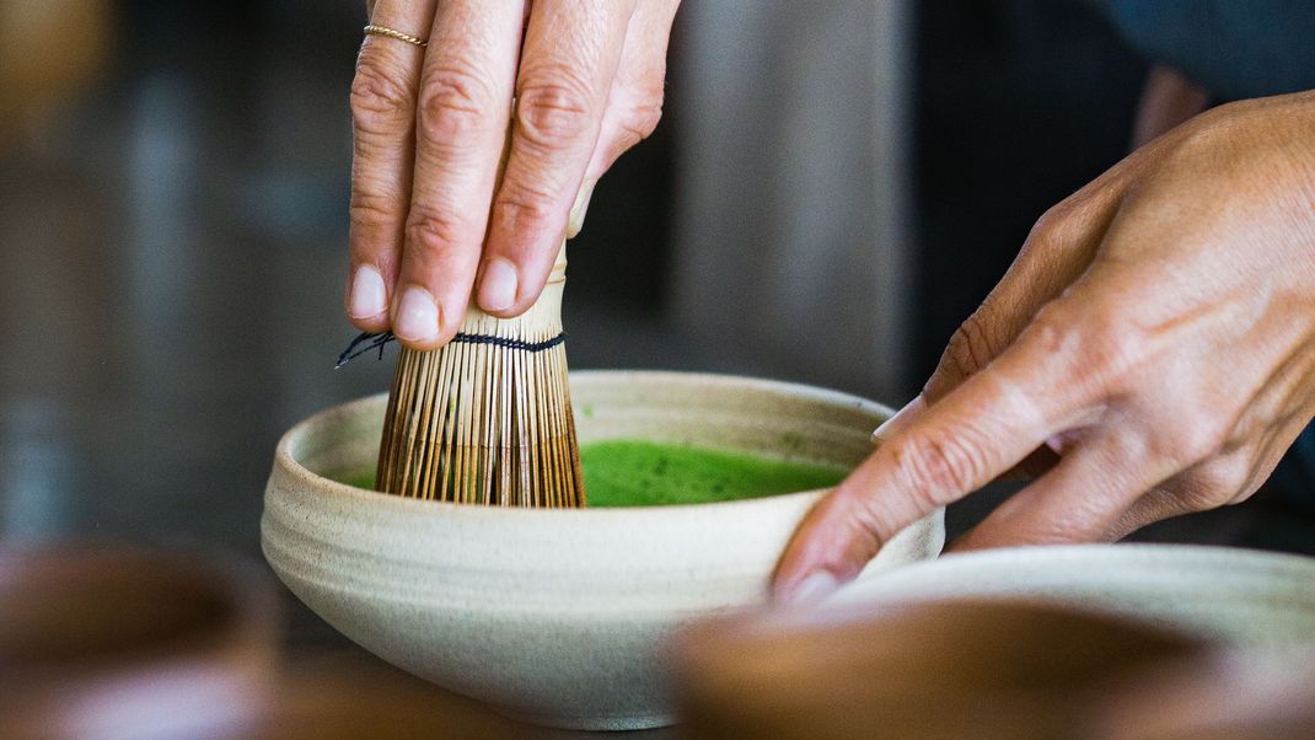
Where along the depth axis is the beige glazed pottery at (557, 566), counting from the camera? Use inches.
17.3 inches.
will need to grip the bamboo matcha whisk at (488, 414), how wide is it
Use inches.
2.1 inches.
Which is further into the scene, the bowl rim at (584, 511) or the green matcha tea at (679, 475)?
The green matcha tea.
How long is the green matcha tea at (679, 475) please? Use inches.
5.1 inches.
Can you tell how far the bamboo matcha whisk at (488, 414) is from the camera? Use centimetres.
52.0 centimetres.
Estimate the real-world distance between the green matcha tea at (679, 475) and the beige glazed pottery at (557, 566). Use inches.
5.1 inches.
